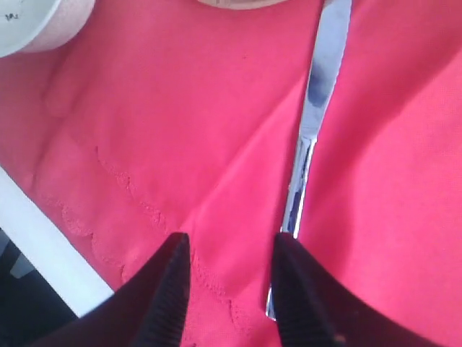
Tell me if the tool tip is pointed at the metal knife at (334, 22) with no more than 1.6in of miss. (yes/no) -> no
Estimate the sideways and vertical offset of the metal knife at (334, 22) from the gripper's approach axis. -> 6.0cm right, 7.6cm up.
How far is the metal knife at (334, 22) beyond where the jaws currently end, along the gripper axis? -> 11.8cm forward.
